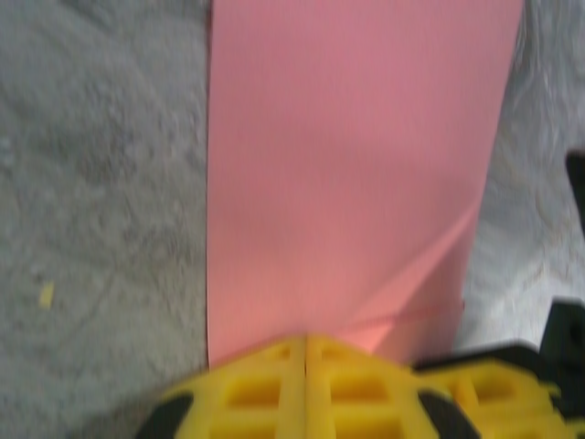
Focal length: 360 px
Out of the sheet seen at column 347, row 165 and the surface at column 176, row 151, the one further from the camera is the sheet seen at column 347, row 165.
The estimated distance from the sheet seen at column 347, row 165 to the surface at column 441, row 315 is 7.9 centimetres.
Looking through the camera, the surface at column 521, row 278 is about 17.7 centimetres away.
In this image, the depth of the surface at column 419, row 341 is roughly 12.9 centimetres.
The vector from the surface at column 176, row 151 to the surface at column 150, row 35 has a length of 1.9 centimetres.
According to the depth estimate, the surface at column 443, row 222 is 12.3 centimetres from the camera.
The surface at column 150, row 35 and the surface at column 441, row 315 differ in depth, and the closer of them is the surface at column 150, row 35.
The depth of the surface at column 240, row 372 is 7.1 centimetres.
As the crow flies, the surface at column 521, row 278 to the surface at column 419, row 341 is 8.5 centimetres.
